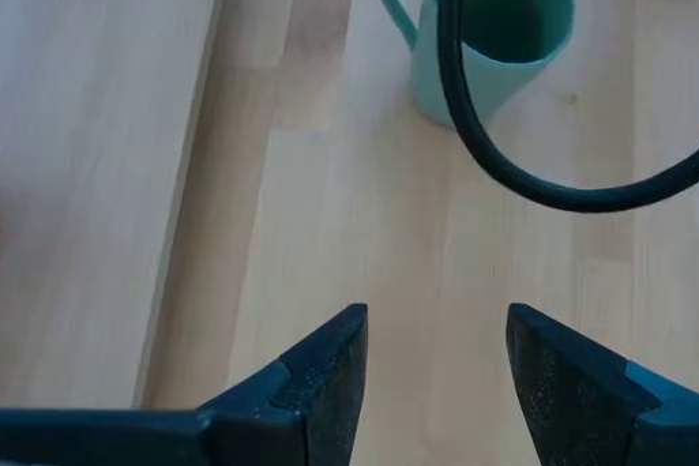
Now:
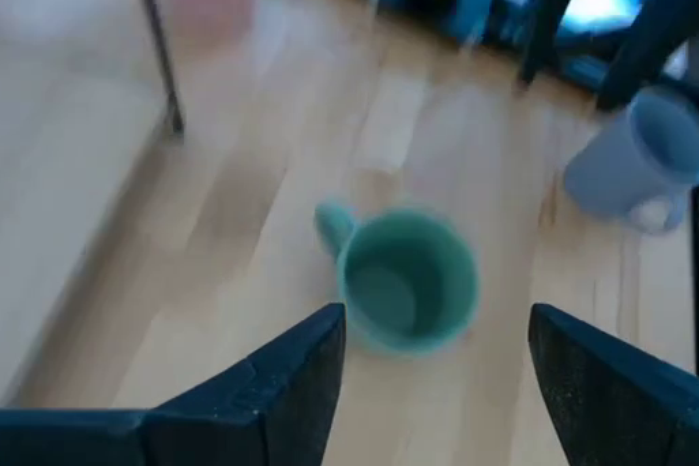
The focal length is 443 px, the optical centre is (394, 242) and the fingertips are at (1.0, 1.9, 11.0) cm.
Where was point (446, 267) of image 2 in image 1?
[544, 4]
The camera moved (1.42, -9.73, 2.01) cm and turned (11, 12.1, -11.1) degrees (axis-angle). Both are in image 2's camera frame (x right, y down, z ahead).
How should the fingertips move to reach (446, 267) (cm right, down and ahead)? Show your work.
Same point in image 1: (544, 4)
Lens distortion: small
Without the rotation = (544, 4) rotated by (-11, -12.1, 11.1) degrees = (468, 133)
Disparity in y = 133 - 267 = -134 px
Pixels from centre = 133 - 242 = -109 px
Depth = (focal length * move down - pixels from centre * move ahead) / disparity = (443 * (-9.73) - (-109) * 2.01) / (-134) = (-4310.39 - (-219.09)) / (-134) = -4091.3 / (-134) = 30.5 cm
Right of the camera = (x - centre x) * depth / focal length = (446 - 394) * 30.5 / 443 = 3.6 cm
Down from the camera = (y - centre y) * depth / focal length = (267 - 242) * 30.5 / 443 = 1.7 cm
Offset = (right, down, depth) - fingertips = (3.6, 1.7, 30.5) - (1.0, 1.9, 11.0) = (2.6, -0.2, 19.5) cm
Would closing now pinch that exact spot? no
